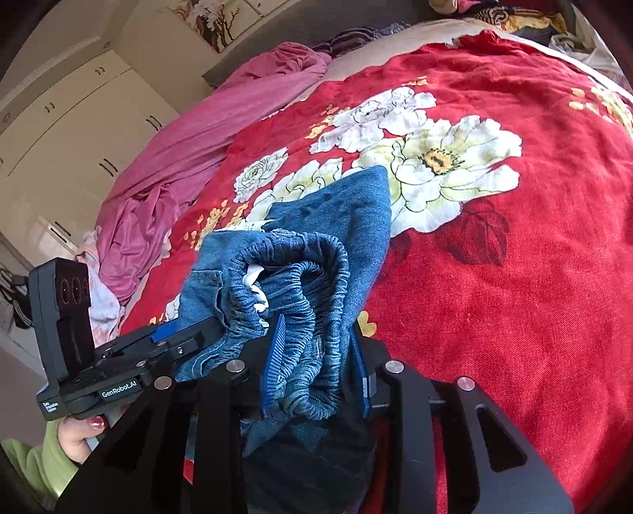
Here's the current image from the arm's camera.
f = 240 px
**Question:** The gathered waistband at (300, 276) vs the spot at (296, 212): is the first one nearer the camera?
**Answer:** yes

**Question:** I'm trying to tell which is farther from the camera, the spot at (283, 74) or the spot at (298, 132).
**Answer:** the spot at (283, 74)

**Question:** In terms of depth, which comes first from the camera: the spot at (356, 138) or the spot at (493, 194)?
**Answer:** the spot at (493, 194)

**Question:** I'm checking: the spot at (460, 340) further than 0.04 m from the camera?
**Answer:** yes

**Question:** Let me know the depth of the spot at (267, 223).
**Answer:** 0.192 m

